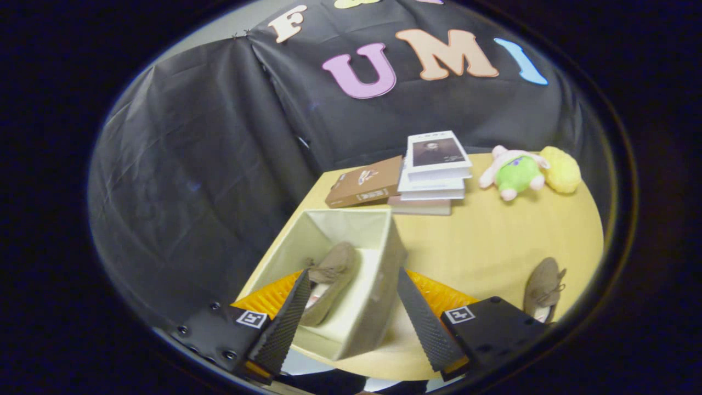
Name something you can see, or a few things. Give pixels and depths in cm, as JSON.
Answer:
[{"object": "open storage box", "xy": [378, 258], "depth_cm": 22.2}, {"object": "counter", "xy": [493, 241], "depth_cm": 31.3}]

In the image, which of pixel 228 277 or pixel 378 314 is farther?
pixel 228 277

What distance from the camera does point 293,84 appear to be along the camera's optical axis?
735 mm

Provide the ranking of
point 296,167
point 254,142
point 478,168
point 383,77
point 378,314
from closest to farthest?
1. point 378,314
2. point 478,168
3. point 383,77
4. point 254,142
5. point 296,167

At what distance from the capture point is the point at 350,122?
84.1cm

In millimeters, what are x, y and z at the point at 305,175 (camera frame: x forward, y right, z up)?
(997, -288, 189)

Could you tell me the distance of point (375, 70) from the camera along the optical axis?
58.5 centimetres

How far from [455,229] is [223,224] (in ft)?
2.73

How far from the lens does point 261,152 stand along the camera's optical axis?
76.8 centimetres

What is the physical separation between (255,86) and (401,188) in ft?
3.13

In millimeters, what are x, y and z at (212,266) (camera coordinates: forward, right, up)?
(532, -602, -298)

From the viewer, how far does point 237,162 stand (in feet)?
2.17

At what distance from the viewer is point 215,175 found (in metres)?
0.57

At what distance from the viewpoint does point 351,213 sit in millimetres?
330

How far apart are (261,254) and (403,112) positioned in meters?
1.02

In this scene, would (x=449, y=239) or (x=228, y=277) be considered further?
(x=228, y=277)

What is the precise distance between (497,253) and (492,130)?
2.186 ft

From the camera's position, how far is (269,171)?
81.5 centimetres
